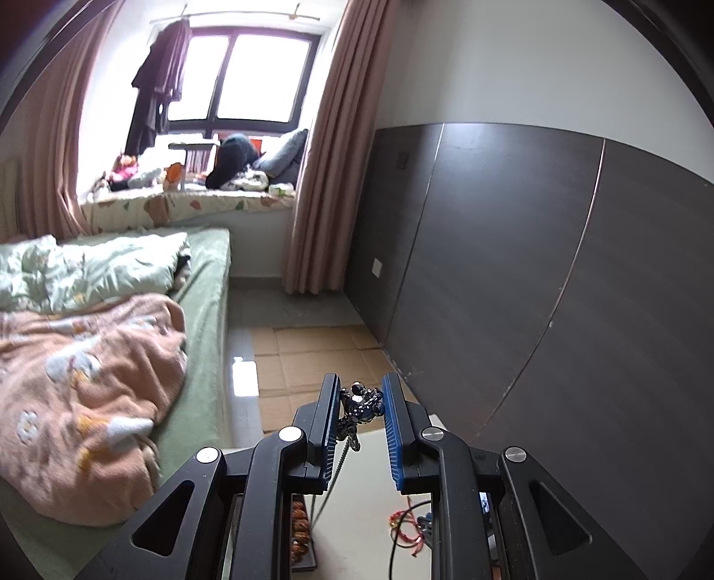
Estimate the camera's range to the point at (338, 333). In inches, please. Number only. 61.9
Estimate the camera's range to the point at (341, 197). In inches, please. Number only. 62.7
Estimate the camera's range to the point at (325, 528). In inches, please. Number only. 12.3
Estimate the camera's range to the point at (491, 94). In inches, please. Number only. 27.5
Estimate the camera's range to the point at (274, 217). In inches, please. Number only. 63.5
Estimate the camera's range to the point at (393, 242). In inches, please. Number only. 54.5
